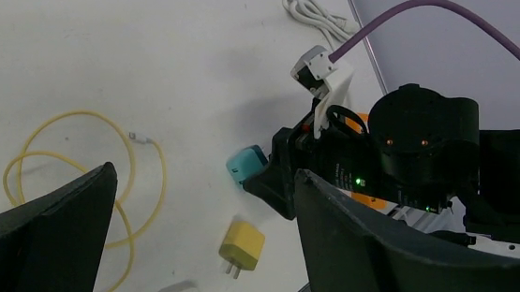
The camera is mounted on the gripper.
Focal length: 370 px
How much jaw opening does the plug located at column 242, row 246 require? Measure in mm. -> about 45mm
